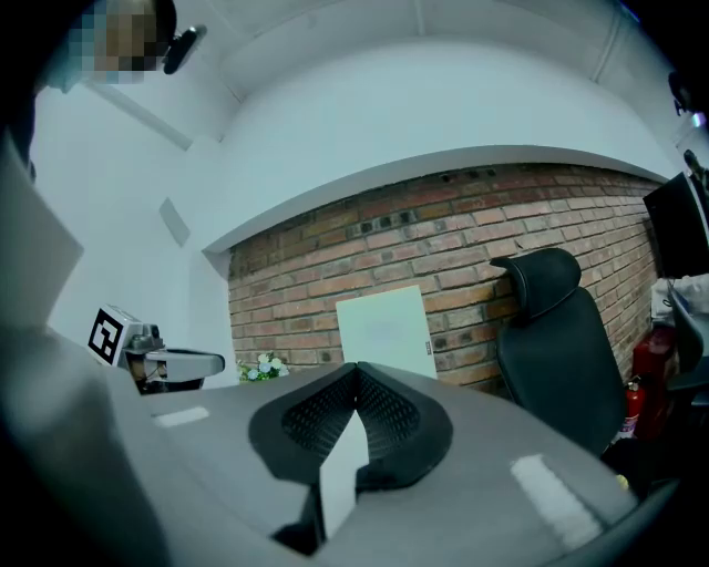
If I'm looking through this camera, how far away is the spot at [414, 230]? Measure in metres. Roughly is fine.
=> 0.51 m.
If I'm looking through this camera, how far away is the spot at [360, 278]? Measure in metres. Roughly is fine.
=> 0.53 m.
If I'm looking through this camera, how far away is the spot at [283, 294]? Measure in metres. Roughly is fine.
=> 0.61 m.
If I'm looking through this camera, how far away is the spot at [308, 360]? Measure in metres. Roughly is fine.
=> 0.54 m.
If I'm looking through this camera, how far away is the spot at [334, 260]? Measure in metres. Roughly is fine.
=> 0.57 m.
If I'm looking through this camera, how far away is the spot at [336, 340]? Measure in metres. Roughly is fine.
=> 0.52 m.
